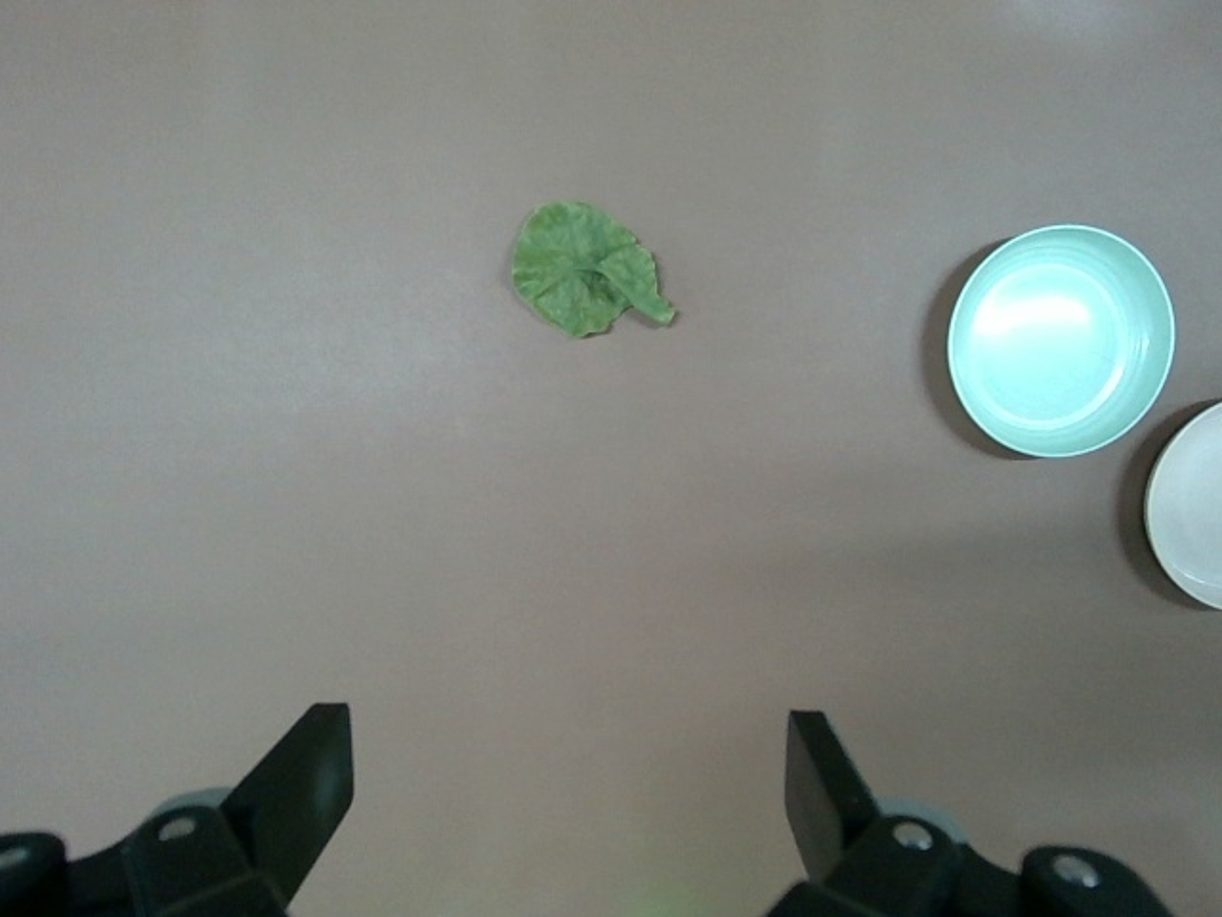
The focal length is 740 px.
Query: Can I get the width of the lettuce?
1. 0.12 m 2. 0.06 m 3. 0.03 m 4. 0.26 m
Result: 1
